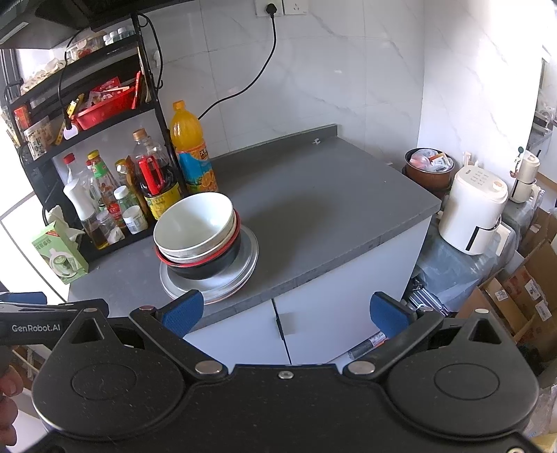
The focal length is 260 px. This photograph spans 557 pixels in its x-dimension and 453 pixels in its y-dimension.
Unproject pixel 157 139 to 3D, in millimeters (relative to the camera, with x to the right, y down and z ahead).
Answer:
(-376, -267, 651)

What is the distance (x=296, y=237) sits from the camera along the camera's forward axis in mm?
539

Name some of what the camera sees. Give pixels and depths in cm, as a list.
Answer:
- white appliance (473, 213): 64.1 cm
- plates (249, 258): 44.2 cm
- white bowl (191, 218): 47.8 cm

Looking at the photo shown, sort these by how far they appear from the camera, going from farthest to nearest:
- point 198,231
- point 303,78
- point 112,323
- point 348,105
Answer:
point 348,105, point 303,78, point 198,231, point 112,323

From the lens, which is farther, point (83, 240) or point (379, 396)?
point (83, 240)

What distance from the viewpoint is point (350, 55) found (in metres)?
0.742

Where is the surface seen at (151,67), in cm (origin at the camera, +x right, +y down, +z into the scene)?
(-35.7, -43.5, 51.3)

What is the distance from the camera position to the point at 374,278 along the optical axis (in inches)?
24.45

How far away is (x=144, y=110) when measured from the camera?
0.457 meters

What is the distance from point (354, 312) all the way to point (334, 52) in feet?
2.761

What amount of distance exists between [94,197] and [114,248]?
15.1 cm

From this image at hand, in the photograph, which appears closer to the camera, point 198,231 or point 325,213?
point 198,231

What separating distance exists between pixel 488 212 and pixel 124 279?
39.44 inches

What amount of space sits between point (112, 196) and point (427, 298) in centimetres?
106.5

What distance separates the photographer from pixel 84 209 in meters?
0.493

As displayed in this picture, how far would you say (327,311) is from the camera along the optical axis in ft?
1.992

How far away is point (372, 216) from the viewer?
0.562 m

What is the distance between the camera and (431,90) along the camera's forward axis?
3.046 ft
